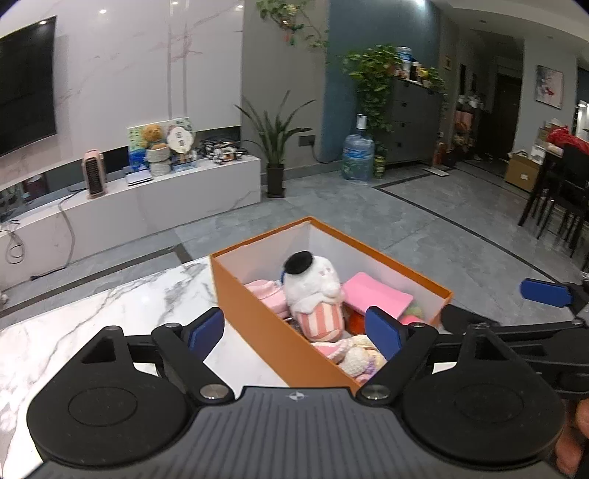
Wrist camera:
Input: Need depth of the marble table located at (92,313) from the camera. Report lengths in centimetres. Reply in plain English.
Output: The range from the camera to the marble table located at (92,313) is 40.2 centimetres.
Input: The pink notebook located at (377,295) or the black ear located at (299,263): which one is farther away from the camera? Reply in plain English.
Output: In this photo, of the pink notebook located at (377,295) and the black ear located at (299,263), the more distant one is the pink notebook.
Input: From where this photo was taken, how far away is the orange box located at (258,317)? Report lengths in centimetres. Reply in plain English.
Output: Measured from the camera, the orange box located at (258,317) is 32.6 centimetres away.
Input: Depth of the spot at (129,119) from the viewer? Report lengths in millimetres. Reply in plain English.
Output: The distance from the camera to the spot at (129,119) is 1261 millimetres.
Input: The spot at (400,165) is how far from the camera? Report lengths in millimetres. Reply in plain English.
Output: Measured from the camera, the spot at (400,165) is 2927 millimetres away.
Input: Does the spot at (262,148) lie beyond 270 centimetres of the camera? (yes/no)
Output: no
